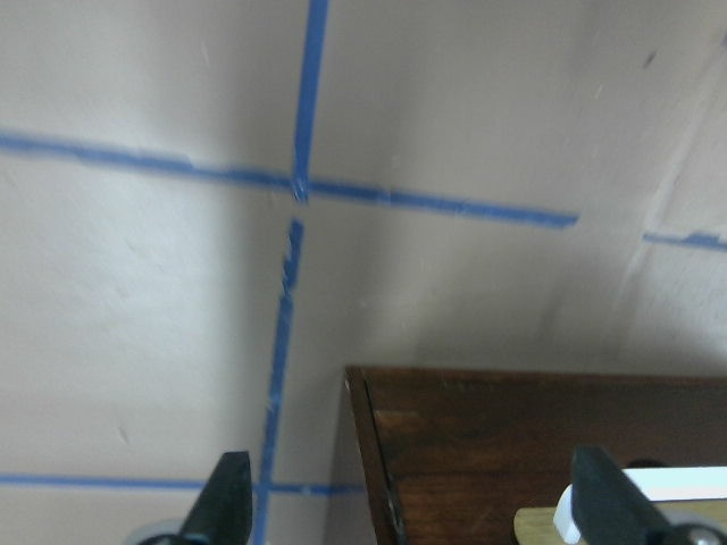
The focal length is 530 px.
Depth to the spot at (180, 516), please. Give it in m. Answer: 0.419 m
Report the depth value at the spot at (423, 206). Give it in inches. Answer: 14.2 in
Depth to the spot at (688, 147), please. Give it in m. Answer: 0.366 m
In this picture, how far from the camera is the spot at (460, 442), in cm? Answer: 35.8 cm
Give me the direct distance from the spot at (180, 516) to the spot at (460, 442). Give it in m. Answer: 0.236 m
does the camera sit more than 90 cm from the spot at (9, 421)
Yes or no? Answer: No
